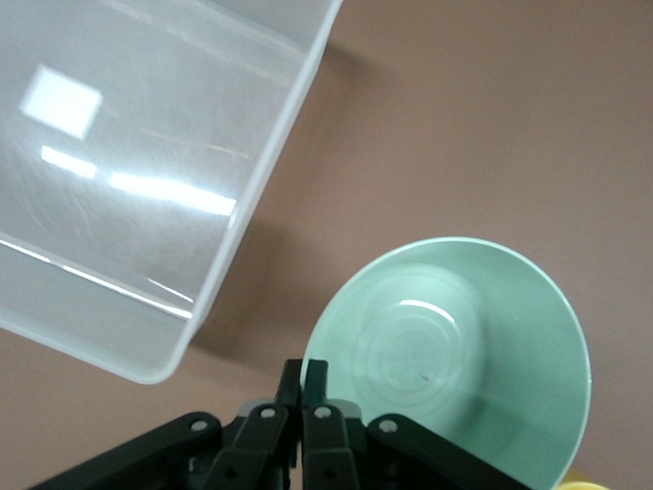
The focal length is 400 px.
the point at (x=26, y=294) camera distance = 221 mm
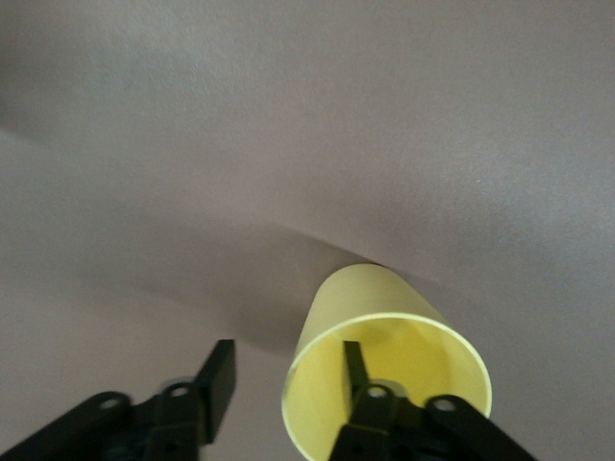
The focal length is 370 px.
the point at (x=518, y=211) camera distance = 198 mm
